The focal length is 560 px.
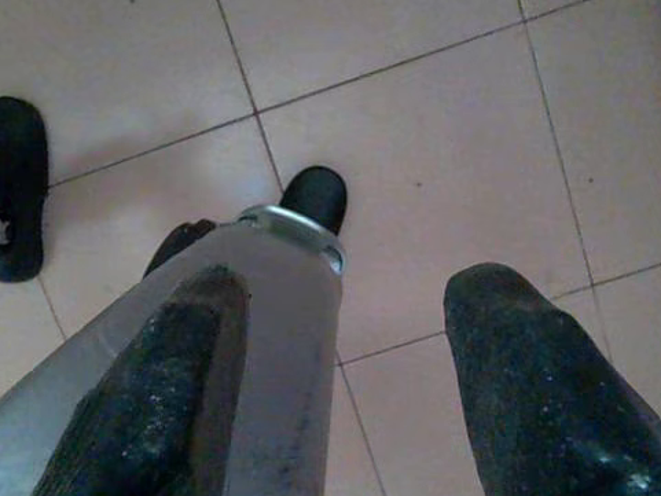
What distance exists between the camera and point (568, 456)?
0.060 metres

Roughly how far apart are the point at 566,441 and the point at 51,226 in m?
0.663

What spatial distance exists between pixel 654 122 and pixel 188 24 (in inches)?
20.27

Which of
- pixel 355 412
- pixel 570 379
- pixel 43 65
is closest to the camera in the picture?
pixel 570 379

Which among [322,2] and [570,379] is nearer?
[570,379]

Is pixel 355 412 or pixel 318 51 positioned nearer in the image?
pixel 318 51

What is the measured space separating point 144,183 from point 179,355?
59.1 cm

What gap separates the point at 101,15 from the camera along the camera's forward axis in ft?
1.888

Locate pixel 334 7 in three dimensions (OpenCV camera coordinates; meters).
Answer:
(0.004, -0.254, 0.584)

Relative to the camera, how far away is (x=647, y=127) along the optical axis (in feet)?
2.018

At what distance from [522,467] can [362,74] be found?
57.0cm

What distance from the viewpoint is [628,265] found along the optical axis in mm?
646

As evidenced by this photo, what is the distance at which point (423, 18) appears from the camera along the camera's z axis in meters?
0.588

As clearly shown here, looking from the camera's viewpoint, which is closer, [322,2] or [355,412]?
[322,2]

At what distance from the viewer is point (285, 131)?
0.612 metres

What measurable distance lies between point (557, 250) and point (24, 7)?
644mm

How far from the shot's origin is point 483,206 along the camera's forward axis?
0.629 meters

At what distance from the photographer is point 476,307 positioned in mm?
87

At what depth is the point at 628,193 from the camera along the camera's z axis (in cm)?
62.8

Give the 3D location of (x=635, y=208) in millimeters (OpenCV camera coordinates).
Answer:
(340, -44, 632)

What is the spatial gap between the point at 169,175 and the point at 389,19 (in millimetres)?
294

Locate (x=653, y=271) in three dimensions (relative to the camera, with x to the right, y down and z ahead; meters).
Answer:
(0.369, 0.027, 0.649)

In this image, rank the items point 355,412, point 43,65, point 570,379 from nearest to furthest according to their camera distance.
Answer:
point 570,379 → point 43,65 → point 355,412
